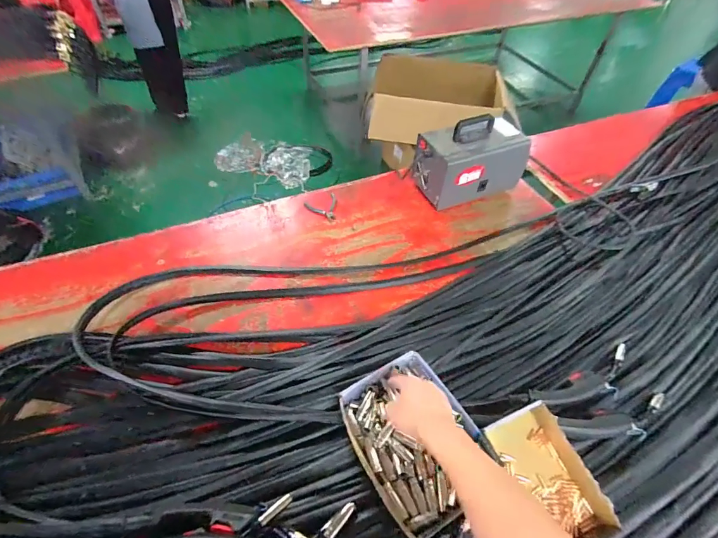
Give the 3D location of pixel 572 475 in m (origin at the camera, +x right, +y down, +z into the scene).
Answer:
(0.351, 0.338, 0.613)

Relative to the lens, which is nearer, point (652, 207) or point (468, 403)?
point (468, 403)

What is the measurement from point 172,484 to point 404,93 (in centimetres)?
258.2

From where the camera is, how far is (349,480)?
0.642 meters

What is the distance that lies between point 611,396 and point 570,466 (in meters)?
0.174

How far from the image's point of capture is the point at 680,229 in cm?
109.7

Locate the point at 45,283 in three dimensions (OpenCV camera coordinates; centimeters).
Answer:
(-75.4, 3.4, 89.8)

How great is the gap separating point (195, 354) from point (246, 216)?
0.428 m

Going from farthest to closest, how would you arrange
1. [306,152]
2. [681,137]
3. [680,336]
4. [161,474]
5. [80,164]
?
[306,152], [80,164], [681,137], [680,336], [161,474]

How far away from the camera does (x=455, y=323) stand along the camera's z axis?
85.3 centimetres

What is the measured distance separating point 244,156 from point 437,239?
198.9cm

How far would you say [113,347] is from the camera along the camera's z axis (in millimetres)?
747

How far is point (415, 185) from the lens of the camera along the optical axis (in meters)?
1.164

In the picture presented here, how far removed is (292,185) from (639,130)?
5.954 feet

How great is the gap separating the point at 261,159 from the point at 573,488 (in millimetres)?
2445

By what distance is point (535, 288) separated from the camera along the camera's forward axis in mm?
926

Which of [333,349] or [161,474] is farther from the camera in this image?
[333,349]

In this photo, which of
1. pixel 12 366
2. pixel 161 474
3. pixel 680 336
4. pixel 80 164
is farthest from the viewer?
pixel 80 164

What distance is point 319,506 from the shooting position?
0.602m

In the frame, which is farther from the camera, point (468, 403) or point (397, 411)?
point (468, 403)

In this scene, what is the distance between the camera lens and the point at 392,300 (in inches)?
36.11

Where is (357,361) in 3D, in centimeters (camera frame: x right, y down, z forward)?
(-0.3, 19.4, 78.8)

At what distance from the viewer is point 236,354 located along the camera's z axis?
0.804 metres
